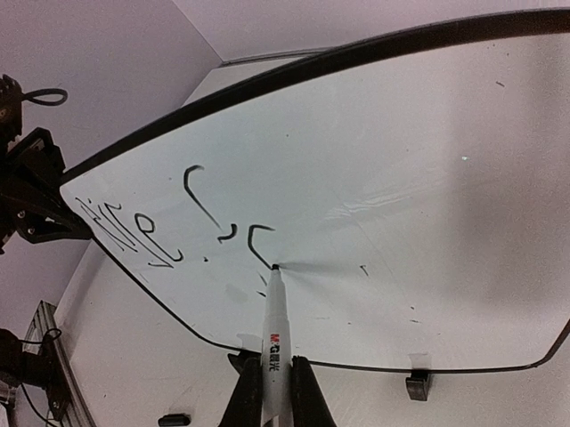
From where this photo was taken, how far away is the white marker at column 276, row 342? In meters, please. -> 0.096
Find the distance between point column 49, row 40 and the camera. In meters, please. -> 0.424
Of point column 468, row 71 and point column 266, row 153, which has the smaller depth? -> point column 468, row 71
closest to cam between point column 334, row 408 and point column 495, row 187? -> point column 495, row 187
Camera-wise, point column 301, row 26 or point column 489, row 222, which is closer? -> point column 489, row 222
